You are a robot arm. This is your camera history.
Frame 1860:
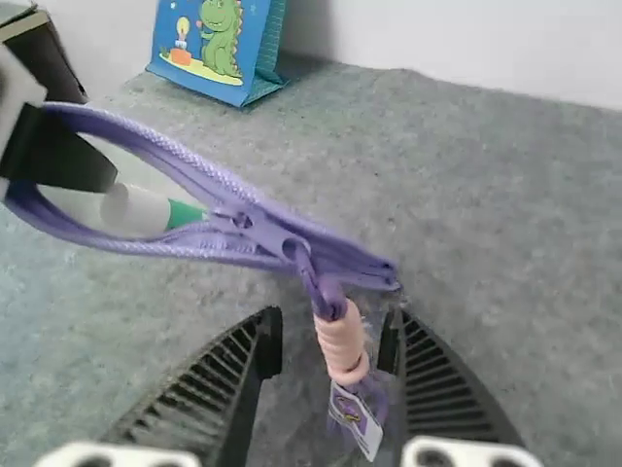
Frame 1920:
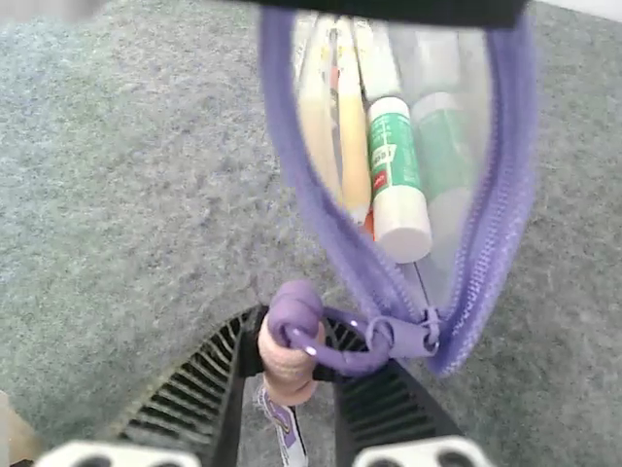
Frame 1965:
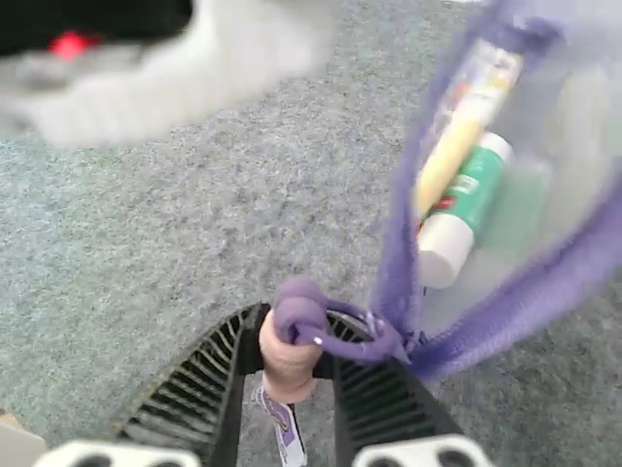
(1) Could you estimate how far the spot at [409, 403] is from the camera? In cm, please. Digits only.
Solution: 8.8
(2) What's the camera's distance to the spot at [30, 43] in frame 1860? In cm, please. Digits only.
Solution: 112.8
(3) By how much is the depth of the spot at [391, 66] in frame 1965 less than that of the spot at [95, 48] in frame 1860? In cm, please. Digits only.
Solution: 63.7
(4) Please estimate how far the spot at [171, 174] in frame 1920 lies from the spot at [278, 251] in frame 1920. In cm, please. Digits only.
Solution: 10.5
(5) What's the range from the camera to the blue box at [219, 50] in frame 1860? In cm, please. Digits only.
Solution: 53.7
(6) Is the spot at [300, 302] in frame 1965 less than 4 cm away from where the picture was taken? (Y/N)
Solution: N.
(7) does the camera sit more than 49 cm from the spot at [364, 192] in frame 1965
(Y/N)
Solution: N.
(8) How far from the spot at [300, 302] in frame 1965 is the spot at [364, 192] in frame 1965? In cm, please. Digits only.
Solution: 20.9
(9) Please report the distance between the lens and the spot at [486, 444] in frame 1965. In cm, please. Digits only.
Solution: 20.4
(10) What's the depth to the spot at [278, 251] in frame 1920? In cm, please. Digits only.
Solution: 26.9
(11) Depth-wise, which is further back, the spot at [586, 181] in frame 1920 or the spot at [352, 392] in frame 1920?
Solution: spot at [586, 181] in frame 1920
